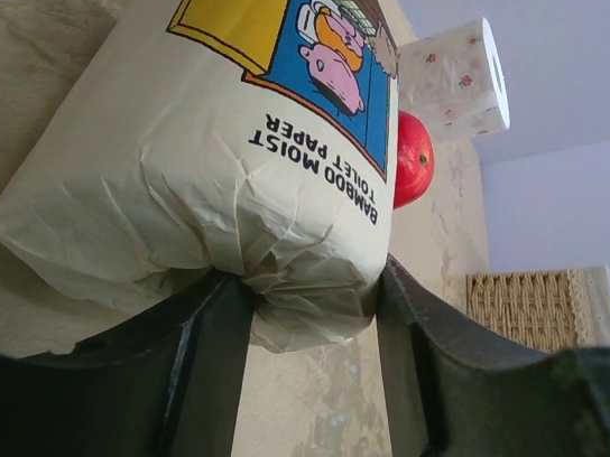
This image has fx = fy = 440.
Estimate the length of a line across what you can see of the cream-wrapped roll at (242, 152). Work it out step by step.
Real size ≈ 9.4 cm
Edge pixels: (96, 55), (387, 248)
Size in the image = √((387 − 96)² + (248 − 55)²) = 349 px
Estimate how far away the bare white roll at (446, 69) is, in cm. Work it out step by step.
Real size ≈ 9.8 cm
Edge pixels: (440, 33), (459, 137)
Size in the image = √((459 − 440)² + (137 − 33)²) = 106 px
Depth = focal length × real size / size in the image = 440 × 9.8 / 106 = 40.7 cm
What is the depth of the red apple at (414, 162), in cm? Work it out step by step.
Real size ≈ 5.7 cm
Edge pixels: (412, 201), (417, 119)
Size in the image = √((417 − 412)² + (201 − 119)²) = 82 px
Depth = focal length × real size / size in the image = 440 × 5.7 / 82 = 30.6 cm
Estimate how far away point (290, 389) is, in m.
0.246
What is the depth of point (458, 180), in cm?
70.0
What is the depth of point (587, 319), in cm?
53.4
